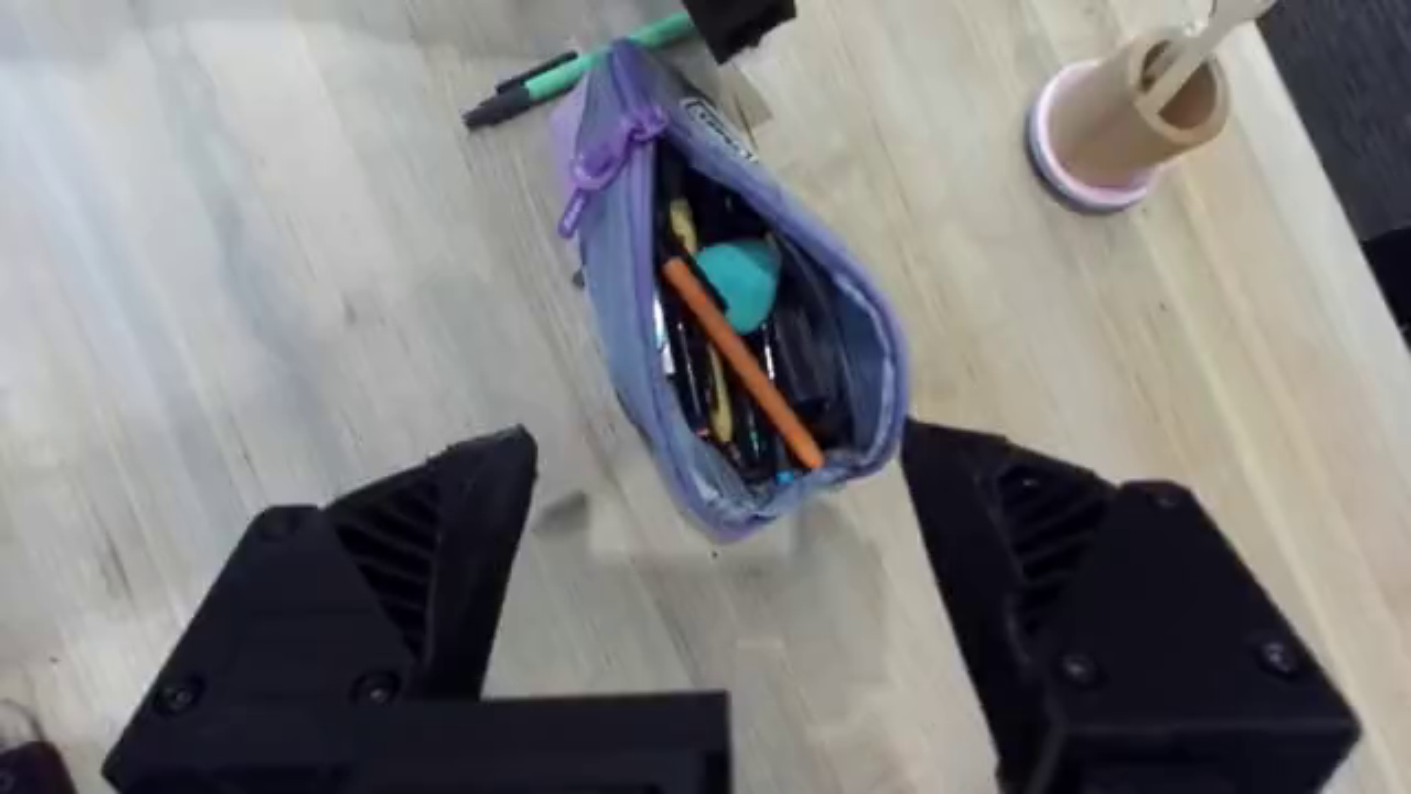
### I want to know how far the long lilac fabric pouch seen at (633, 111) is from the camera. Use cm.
Approx. 29.5 centimetres.

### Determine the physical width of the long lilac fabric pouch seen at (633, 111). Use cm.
Approx. 9.5 centimetres.

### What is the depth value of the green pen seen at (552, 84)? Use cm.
Approx. 38.6 centimetres.

